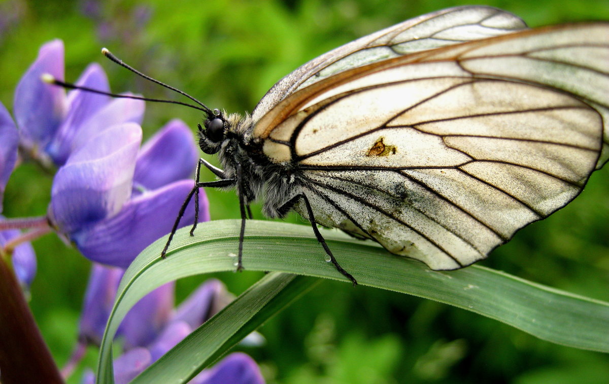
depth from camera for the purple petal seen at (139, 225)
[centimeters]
7.3

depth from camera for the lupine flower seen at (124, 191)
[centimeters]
7.1

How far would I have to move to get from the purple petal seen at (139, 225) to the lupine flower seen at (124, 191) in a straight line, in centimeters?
0.3

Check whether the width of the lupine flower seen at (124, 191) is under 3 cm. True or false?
True

